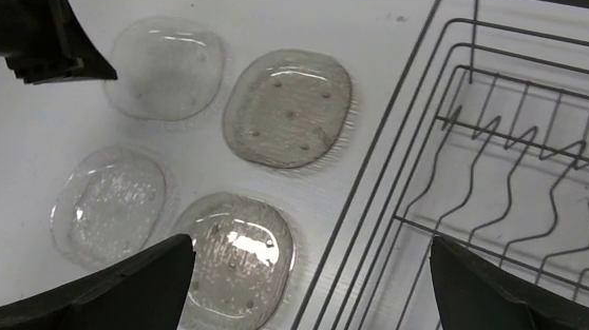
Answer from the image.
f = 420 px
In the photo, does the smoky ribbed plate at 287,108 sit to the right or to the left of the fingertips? left
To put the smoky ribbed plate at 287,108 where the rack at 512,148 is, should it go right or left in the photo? right
